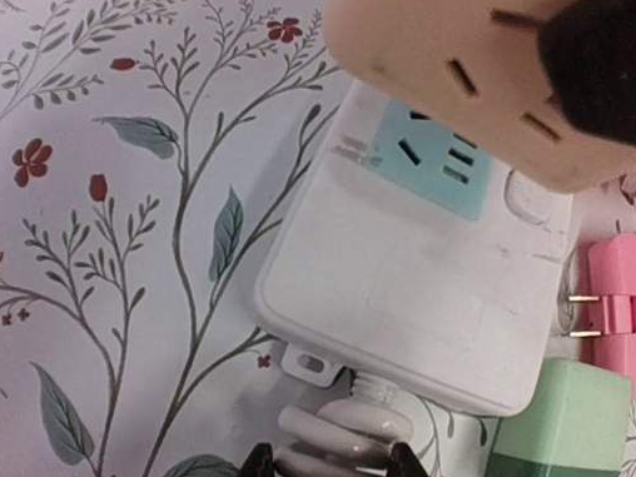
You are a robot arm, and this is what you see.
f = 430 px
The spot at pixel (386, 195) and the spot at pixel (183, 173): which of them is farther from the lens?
The spot at pixel (183, 173)
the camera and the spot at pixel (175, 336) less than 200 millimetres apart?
Yep
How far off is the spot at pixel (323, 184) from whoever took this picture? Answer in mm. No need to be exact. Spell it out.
Ninety-nine millimetres
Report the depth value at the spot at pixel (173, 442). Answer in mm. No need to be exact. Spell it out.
One hundred seven millimetres
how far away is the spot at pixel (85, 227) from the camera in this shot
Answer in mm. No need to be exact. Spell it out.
One hundred nineteen millimetres
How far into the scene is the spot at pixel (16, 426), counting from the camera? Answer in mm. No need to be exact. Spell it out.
Ninety-nine millimetres
